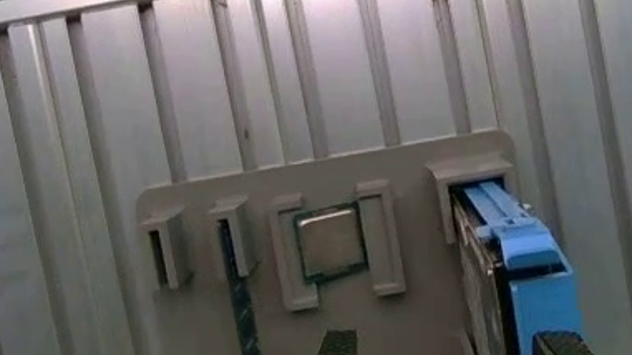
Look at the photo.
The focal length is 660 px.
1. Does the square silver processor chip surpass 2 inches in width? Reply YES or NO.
NO
